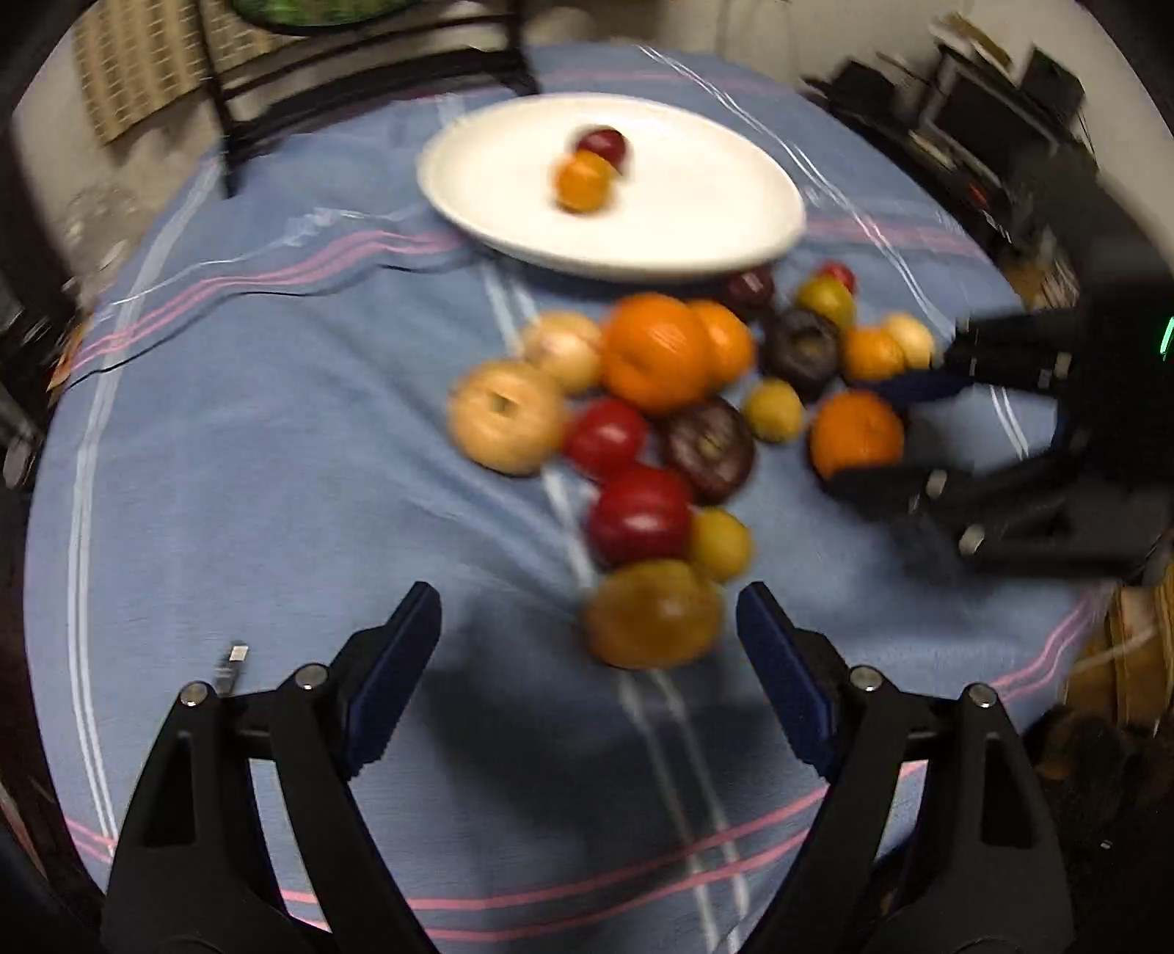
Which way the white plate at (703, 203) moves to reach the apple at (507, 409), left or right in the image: left.
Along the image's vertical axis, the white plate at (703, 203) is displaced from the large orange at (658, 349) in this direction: up.
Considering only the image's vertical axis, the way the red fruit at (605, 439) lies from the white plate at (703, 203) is down.
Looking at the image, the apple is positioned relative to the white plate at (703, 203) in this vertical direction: down.
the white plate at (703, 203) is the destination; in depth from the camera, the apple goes farther
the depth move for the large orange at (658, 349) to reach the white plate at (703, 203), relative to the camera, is farther
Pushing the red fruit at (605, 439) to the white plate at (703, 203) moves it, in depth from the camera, farther
